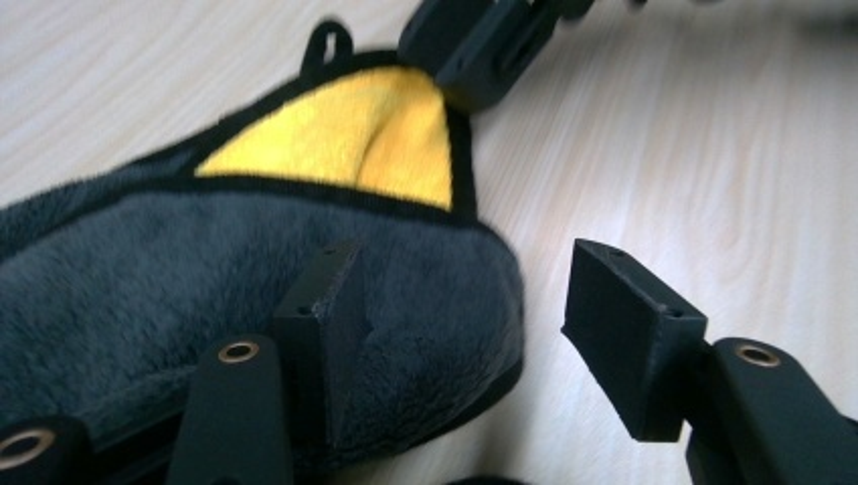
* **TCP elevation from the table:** 3.7 cm
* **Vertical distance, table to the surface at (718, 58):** 0.0 cm
